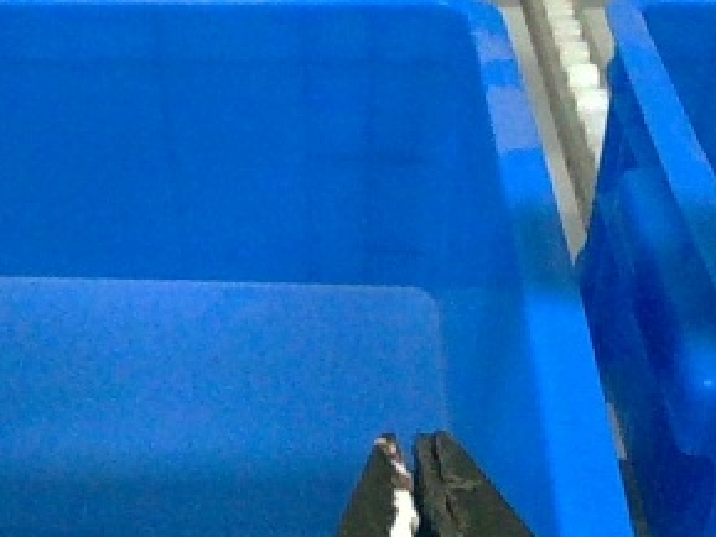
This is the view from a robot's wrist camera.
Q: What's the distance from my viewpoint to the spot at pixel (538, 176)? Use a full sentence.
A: The distance from the camera to the spot at pixel (538, 176) is 313 mm.
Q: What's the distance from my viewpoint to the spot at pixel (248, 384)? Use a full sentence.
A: The distance from the camera to the spot at pixel (248, 384) is 446 mm.
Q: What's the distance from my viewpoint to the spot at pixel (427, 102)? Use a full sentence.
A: The distance from the camera to the spot at pixel (427, 102) is 427 mm.
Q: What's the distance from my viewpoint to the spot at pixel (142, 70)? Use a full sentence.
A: The distance from the camera to the spot at pixel (142, 70) is 422 mm.
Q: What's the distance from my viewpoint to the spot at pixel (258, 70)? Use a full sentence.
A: The distance from the camera to the spot at pixel (258, 70) is 421 mm.
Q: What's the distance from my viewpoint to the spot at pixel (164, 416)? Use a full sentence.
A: The distance from the camera to the spot at pixel (164, 416) is 433 mm.
